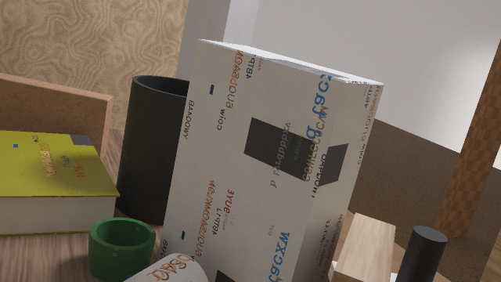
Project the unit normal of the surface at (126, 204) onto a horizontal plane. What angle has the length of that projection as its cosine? 0°
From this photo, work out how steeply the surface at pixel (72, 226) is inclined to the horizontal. 89°
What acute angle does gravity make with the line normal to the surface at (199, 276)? 42°
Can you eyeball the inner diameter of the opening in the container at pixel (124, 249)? 3 cm
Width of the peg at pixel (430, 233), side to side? 2 cm
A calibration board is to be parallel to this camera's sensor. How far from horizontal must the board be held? 75°
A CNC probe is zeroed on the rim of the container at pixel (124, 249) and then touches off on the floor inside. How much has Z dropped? 2 cm
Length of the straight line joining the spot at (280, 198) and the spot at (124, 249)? 9 cm
